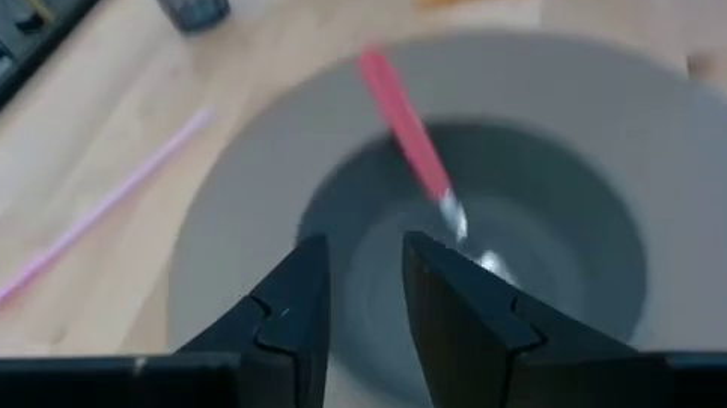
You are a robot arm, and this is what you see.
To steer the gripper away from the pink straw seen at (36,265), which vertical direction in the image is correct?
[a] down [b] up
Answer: b
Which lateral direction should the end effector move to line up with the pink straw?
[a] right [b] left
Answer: b
